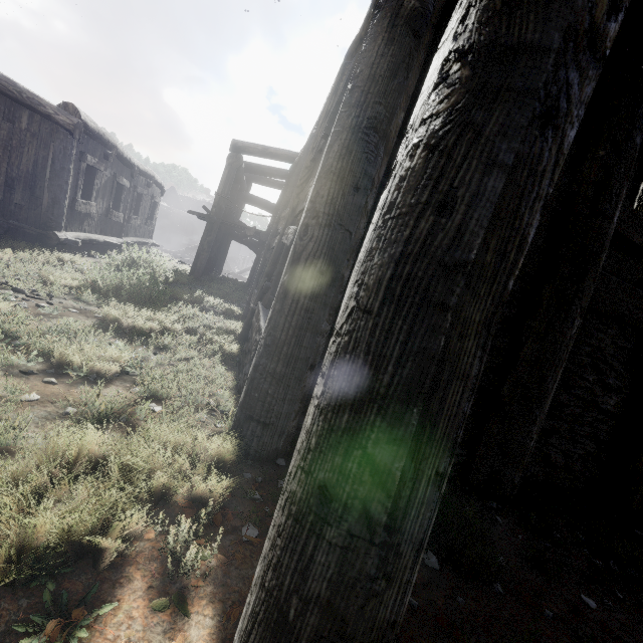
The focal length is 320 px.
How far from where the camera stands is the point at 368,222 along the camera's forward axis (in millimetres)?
3002

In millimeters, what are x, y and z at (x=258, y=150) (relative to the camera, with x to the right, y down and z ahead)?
(-2200, -6002, 11266)

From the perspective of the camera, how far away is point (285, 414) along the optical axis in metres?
2.70

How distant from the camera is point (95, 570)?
146 centimetres

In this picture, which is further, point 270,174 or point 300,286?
point 270,174

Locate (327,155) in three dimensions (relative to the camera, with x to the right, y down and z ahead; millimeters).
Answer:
(46, -1395, 2697)

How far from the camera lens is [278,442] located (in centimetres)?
272

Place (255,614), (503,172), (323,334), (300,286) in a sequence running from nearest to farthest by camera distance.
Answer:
1. (503,172)
2. (255,614)
3. (300,286)
4. (323,334)

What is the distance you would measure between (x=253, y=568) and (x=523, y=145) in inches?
85.4

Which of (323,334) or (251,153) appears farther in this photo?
(251,153)

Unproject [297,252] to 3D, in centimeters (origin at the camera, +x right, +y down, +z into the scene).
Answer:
(-20, -58, 270)

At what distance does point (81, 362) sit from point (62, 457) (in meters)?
1.51

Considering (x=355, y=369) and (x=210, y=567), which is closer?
(x=355, y=369)

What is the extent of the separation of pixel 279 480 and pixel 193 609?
1068 mm

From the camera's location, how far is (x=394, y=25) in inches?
101

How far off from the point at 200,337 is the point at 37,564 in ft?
12.7

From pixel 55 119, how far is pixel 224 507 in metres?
9.40

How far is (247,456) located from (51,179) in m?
8.56

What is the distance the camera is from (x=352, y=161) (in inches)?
102

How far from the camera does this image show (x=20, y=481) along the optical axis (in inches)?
61.6

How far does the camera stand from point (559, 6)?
70 centimetres

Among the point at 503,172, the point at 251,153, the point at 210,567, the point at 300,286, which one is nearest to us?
the point at 503,172

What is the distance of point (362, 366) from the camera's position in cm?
75
